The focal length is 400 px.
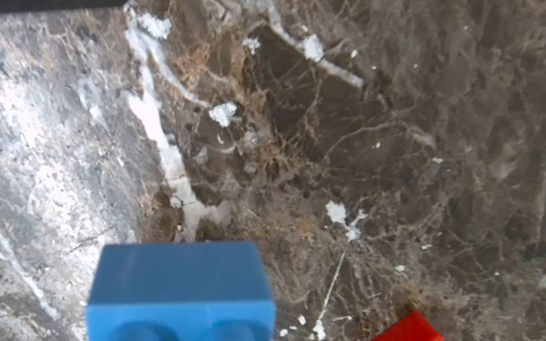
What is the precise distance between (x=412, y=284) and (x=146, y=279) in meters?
0.159

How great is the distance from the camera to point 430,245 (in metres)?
0.194

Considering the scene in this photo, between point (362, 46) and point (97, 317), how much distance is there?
137mm

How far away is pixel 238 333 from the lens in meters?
0.065

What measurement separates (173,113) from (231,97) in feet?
0.077

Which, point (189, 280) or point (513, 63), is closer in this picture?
point (189, 280)

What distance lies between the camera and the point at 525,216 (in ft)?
0.657

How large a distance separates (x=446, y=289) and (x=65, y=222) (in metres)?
0.175

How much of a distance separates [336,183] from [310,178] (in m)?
0.011

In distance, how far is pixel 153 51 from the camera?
0.146 metres

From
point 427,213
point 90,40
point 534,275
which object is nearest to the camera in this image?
point 90,40

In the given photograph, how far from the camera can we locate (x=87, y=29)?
13.9 cm

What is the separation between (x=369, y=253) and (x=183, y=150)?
9.4 cm

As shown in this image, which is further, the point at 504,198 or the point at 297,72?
the point at 504,198

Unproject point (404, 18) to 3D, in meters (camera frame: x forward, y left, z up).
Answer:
(0.165, -0.045, 0.051)

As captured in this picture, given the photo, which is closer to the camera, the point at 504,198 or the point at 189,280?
the point at 189,280

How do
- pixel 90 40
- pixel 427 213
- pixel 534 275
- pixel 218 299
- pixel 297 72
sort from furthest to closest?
1. pixel 534 275
2. pixel 427 213
3. pixel 297 72
4. pixel 90 40
5. pixel 218 299

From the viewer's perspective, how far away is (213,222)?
0.553 feet

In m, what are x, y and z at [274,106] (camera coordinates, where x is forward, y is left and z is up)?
(0.162, 0.001, 0.023)

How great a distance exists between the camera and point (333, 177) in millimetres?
175

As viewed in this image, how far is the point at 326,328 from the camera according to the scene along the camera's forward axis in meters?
0.195

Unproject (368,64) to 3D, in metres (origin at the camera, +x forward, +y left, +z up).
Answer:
(0.167, -0.034, 0.037)

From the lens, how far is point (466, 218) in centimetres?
19.4
